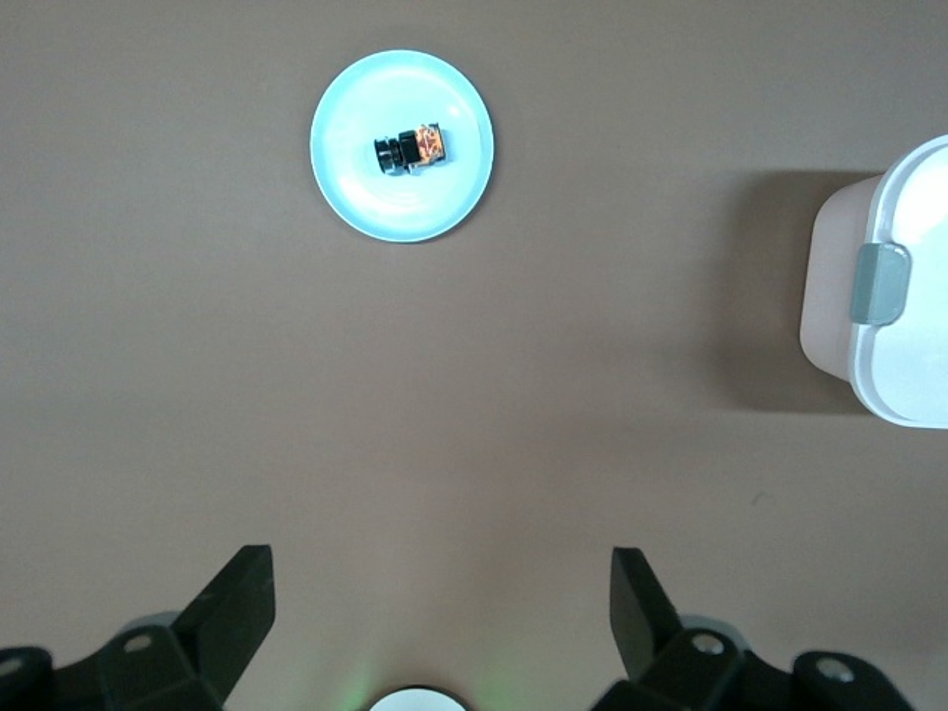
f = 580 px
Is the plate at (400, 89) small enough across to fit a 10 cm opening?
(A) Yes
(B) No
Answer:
(B)
